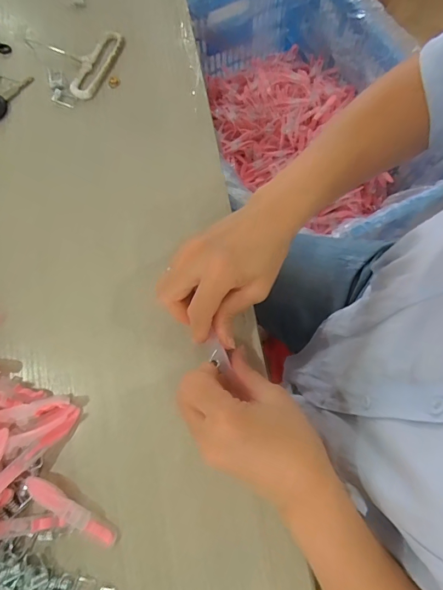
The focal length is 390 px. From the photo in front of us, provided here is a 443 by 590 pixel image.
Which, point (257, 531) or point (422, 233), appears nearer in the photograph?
point (422, 233)

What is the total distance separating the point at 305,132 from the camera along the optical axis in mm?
892

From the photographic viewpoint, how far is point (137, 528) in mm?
296

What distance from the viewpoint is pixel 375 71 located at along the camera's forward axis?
81.7cm

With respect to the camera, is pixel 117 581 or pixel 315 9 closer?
pixel 117 581

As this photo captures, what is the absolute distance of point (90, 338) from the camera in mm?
334

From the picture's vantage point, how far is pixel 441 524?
191 mm

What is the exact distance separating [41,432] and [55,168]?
24.0 centimetres

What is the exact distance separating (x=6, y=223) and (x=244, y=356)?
255 mm

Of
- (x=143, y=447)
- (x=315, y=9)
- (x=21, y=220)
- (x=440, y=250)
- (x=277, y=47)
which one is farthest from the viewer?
(x=277, y=47)

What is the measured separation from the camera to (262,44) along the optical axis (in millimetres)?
1024

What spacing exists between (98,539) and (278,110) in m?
0.906

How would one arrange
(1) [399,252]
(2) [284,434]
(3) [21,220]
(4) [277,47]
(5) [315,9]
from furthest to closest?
(4) [277,47] → (5) [315,9] → (3) [21,220] → (1) [399,252] → (2) [284,434]

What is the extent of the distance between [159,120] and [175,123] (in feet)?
0.058

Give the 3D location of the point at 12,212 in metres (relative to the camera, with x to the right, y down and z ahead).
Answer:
(-0.197, -0.078, 0.364)

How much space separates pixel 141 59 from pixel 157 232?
0.655ft

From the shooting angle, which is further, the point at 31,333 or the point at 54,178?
the point at 54,178

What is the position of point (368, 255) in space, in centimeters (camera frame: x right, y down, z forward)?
(18.4, -5.0, 48.3)

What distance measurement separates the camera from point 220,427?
0.238 metres

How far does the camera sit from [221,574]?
0.289 metres

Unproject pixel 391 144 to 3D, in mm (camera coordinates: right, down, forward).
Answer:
(135, -119, 305)

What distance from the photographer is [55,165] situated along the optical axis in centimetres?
37.1

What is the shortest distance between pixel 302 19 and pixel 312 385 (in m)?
0.937
